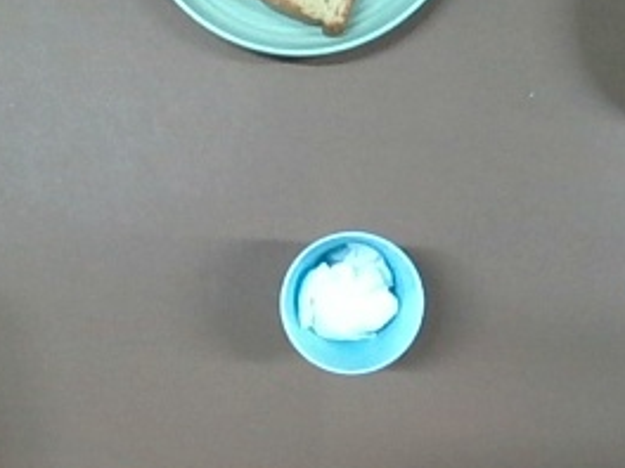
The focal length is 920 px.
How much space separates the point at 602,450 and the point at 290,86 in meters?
0.30

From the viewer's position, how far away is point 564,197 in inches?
22.66

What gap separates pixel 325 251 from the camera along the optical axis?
537 mm

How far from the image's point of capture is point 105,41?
57.6 centimetres

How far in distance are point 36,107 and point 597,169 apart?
1.137ft

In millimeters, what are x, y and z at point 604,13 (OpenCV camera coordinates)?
(173, -129, 573)

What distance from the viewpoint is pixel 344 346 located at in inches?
21.41

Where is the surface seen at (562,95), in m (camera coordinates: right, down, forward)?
(0.150, -0.081, 0.574)

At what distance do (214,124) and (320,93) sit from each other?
2.67 inches

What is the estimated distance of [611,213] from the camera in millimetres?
576

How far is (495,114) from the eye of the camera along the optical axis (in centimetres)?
57.5

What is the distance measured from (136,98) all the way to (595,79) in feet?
0.91

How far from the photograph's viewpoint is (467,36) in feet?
1.88

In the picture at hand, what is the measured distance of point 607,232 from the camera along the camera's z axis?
22.67 inches

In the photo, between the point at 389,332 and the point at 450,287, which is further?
the point at 450,287

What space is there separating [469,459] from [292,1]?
0.989 feet

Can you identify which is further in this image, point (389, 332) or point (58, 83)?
point (58, 83)

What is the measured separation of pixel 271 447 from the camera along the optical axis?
0.58 meters

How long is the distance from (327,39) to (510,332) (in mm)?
211

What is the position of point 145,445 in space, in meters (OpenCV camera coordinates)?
(-0.109, 0.138, 0.583)
